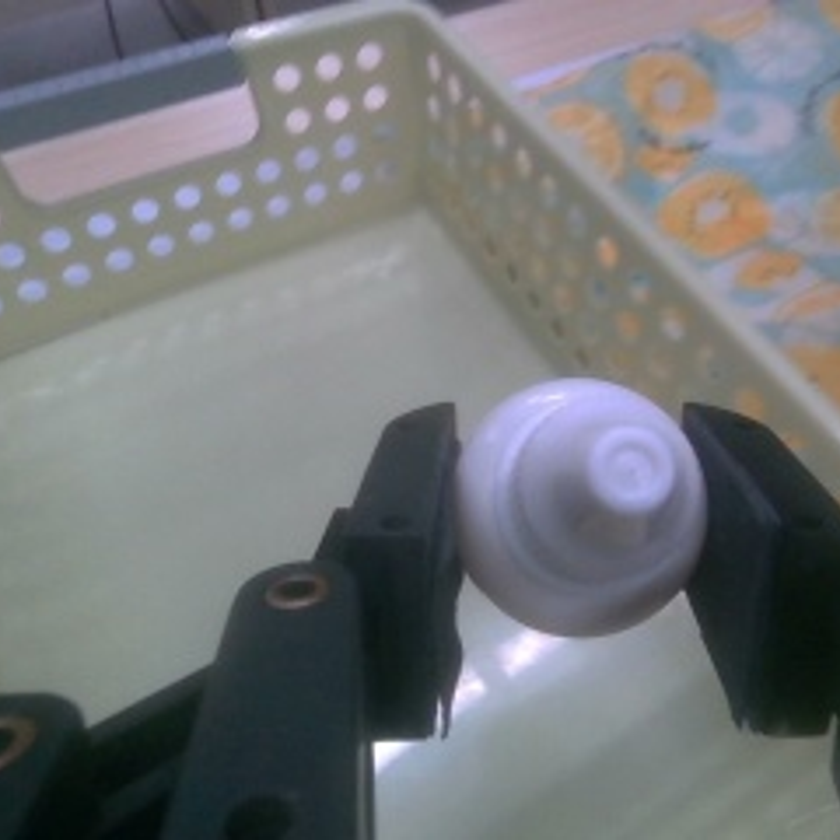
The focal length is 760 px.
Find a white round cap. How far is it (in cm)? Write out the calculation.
Position in the image: (582, 509)
Endpoints: (582, 379), (582, 635)
Size in the image = 635 - 379 = 256 px
True size ≈ 3.0 cm
Depth = focal length × true size / size in the image = 760 × 3.0 / 256 = 8.9 cm
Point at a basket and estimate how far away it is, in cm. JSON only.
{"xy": [124, 278], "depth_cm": 27.6}
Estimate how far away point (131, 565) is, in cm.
22.9
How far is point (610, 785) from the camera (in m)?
0.202
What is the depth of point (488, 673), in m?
0.216
